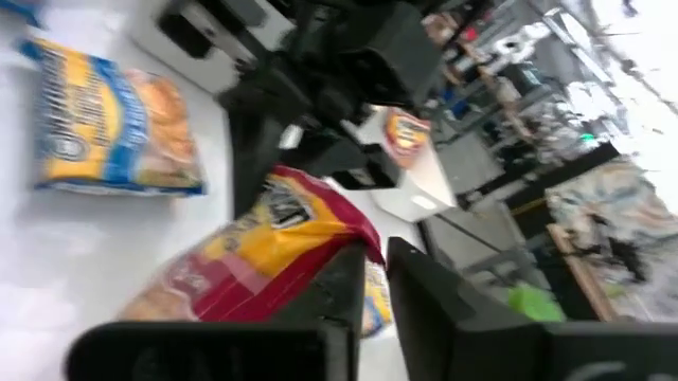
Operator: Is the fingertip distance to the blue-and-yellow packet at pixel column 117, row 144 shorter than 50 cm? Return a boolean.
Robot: True
